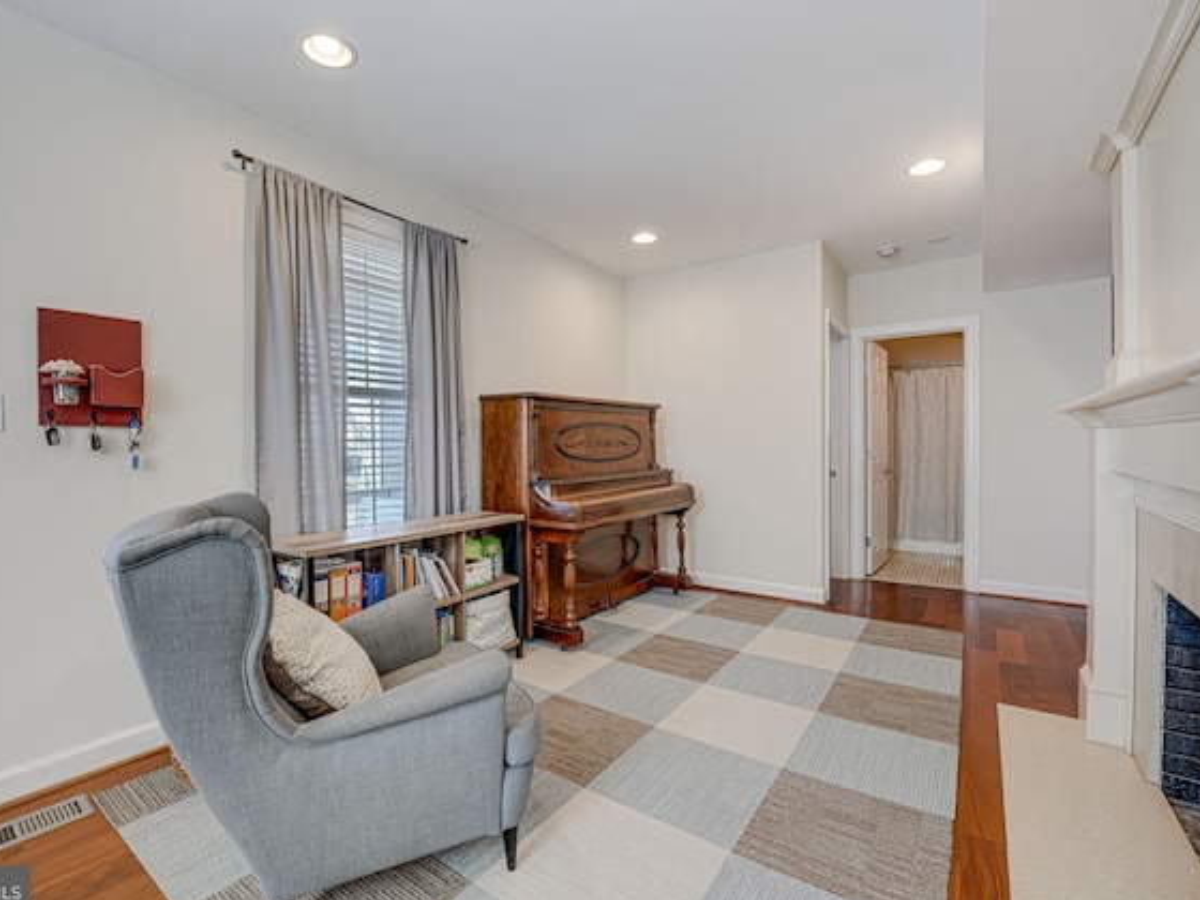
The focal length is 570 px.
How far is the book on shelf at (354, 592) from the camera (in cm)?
246.9
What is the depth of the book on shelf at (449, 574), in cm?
285.7
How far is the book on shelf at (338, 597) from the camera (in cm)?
241.4
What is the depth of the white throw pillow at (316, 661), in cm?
137.8
